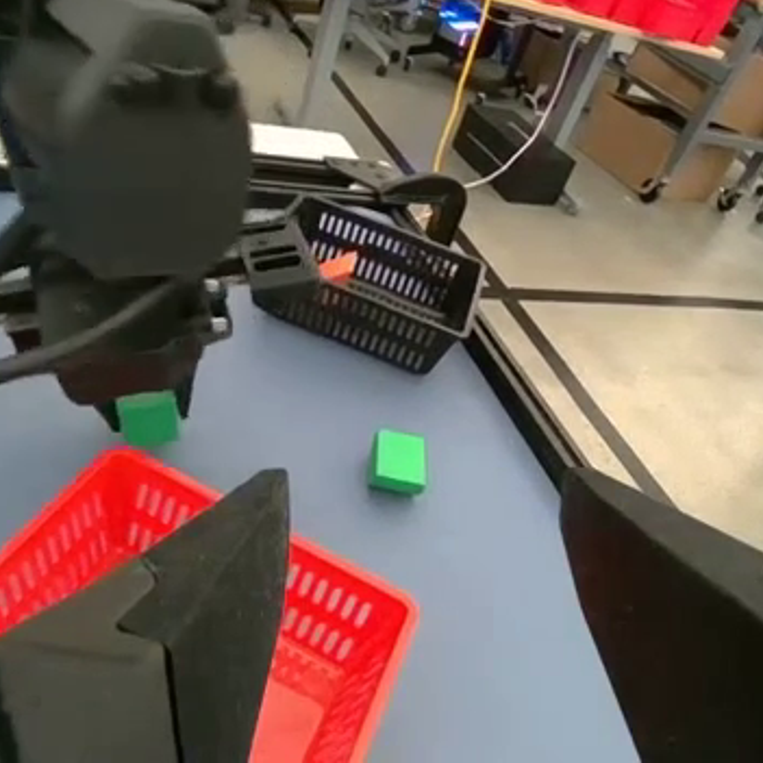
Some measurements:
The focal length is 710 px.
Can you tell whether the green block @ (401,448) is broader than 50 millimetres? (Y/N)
N
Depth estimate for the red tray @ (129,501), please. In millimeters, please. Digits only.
315
